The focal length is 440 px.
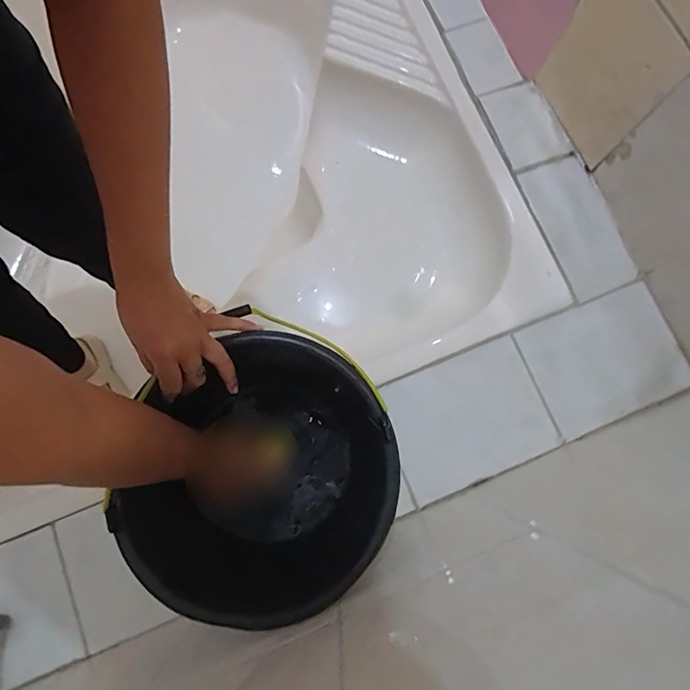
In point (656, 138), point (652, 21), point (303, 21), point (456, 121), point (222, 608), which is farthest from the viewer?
point (303, 21)

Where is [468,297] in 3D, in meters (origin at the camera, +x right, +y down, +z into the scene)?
(0.226, -0.087, 0.794)

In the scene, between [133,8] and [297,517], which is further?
[297,517]

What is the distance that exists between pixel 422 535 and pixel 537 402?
0.276 m

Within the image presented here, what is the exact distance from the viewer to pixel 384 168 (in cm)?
85.8

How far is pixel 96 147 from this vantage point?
1.181ft

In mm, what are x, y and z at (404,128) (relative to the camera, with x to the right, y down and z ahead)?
(113, -412, 828)

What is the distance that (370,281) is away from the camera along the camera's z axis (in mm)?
866

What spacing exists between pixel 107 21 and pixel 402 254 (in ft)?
2.008

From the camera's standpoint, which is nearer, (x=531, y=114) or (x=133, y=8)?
(x=133, y=8)

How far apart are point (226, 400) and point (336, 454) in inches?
7.17

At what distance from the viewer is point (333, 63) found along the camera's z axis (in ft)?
2.705

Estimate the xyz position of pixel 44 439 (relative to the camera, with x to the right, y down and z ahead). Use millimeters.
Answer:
(-194, 61, 281)

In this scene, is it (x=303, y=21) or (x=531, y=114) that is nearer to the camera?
(x=531, y=114)

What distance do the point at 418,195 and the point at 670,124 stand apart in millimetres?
392

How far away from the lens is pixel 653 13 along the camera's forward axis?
570 millimetres

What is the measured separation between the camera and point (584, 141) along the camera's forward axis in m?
0.823

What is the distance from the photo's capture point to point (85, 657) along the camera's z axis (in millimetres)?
600

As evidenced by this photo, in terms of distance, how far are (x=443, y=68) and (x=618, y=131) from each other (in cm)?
32.3

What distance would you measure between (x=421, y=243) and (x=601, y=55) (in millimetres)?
402

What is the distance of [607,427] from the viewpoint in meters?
0.674

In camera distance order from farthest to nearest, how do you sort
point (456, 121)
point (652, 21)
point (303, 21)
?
point (303, 21), point (456, 121), point (652, 21)

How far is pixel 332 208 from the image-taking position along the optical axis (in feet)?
2.909
